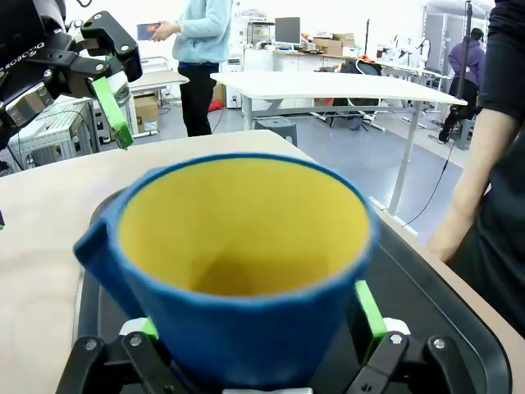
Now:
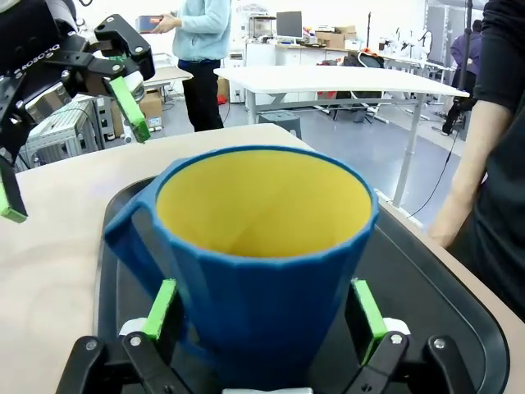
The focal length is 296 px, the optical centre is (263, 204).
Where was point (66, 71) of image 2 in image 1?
[48, 71]
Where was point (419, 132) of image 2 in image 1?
[416, 140]
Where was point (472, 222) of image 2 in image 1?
[475, 237]
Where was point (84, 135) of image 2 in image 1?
[79, 138]
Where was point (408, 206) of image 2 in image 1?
[404, 214]
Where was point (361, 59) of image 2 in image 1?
[358, 66]
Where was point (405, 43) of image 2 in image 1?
[403, 51]
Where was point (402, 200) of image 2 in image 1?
[397, 208]
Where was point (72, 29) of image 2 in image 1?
[59, 27]
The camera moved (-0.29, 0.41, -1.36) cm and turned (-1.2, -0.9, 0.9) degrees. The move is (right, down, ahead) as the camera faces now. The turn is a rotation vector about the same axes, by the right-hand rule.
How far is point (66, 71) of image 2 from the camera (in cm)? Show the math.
In image 1: (48, 71)
Lens distortion: too large to triangulate
Depth by eye: about 14.6 cm
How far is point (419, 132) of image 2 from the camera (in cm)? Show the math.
In image 1: (416, 140)
Lens distortion: too large to triangulate
Depth by eye: about 325.9 cm
